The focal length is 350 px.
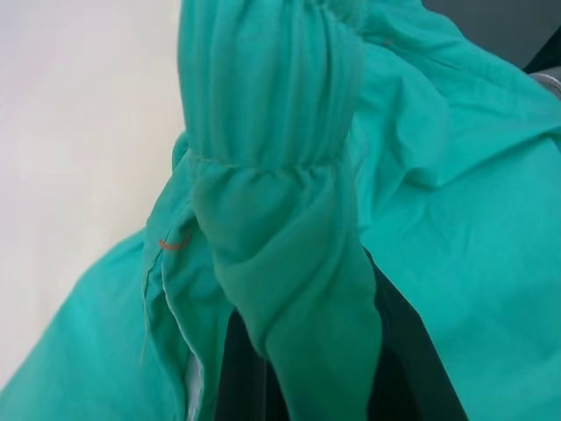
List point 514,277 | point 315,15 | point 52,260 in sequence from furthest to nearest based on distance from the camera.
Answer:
point 52,260 > point 514,277 > point 315,15

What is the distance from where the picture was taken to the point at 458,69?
0.448ft

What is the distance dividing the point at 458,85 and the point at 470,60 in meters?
0.011

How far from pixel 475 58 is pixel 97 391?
7.84 inches

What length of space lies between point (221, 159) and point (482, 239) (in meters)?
0.098

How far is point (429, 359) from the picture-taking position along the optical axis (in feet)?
0.202

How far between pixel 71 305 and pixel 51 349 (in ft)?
0.062

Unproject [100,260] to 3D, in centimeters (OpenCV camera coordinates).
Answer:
(-8.6, 2.3, 16.3)

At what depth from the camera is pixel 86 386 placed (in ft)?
0.451

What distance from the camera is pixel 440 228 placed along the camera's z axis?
0.118 m

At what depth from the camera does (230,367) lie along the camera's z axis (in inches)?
2.44

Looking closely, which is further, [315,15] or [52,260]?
[52,260]

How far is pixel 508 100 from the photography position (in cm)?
13.3

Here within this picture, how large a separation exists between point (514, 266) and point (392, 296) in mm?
71

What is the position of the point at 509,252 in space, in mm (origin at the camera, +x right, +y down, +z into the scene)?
(77, 14, 115)

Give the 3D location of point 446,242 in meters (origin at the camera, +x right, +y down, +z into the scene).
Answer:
(0.056, 0.010, 0.116)

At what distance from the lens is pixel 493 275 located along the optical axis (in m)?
0.113

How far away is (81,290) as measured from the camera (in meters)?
0.154

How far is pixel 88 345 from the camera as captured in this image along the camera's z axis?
5.65 inches

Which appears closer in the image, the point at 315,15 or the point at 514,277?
the point at 315,15

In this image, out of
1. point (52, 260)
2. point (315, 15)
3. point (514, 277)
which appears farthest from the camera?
point (52, 260)
